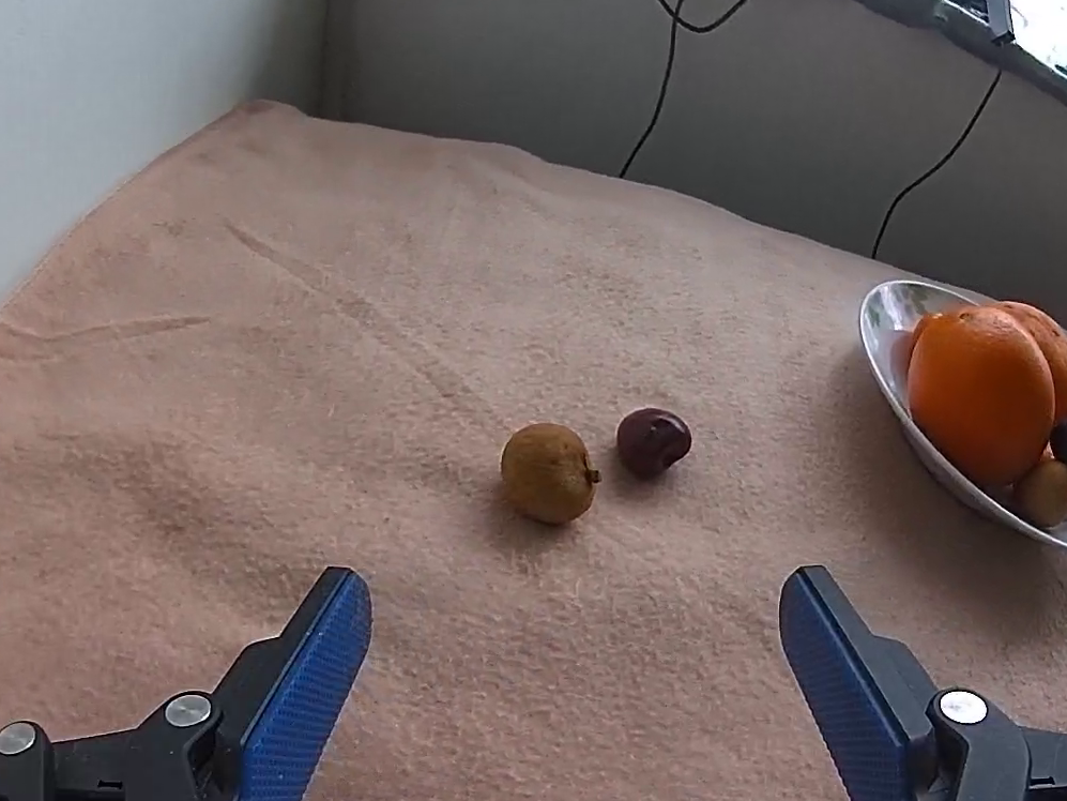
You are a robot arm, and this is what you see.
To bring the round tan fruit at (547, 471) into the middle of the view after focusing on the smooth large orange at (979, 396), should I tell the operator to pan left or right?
left
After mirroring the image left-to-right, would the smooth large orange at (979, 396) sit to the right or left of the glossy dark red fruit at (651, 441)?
left
